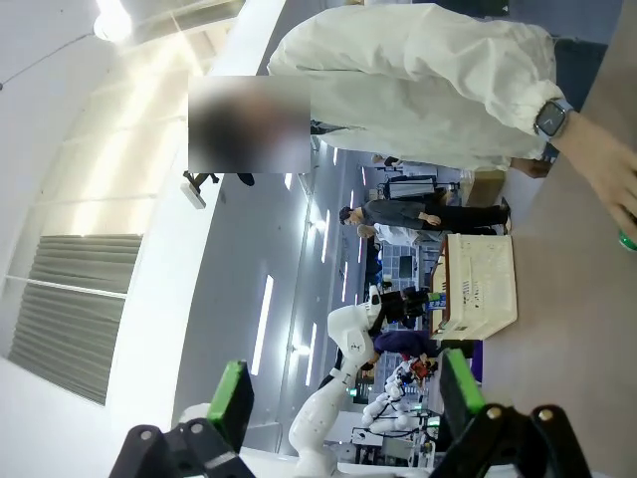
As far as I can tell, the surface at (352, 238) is 6079 mm from the camera.
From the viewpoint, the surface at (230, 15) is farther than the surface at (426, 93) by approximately 2802 mm.
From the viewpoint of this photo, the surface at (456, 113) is 738 mm away.
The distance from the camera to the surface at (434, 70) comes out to 550 mm.
